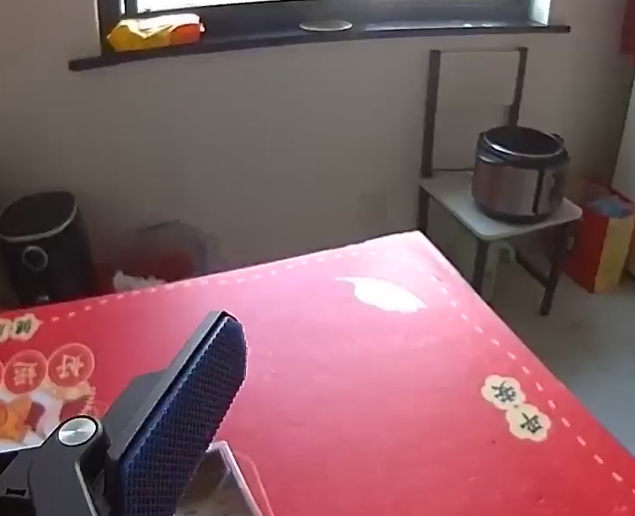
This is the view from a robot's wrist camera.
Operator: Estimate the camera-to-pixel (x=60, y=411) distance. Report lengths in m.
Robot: 0.63m.
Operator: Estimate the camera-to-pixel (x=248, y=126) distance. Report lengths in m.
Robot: 1.48m.
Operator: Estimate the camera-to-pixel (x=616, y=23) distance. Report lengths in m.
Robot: 1.63m.
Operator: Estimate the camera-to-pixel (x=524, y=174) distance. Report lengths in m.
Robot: 1.38m.
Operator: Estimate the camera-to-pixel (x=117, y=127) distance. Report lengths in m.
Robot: 1.37m.
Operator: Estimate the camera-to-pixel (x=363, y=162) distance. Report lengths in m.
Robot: 1.66m.
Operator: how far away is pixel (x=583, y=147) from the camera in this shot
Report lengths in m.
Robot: Pixel (x=583, y=147) sits about 1.89m away.
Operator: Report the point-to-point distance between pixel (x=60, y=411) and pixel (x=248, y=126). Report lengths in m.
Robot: Close to 1.03m.
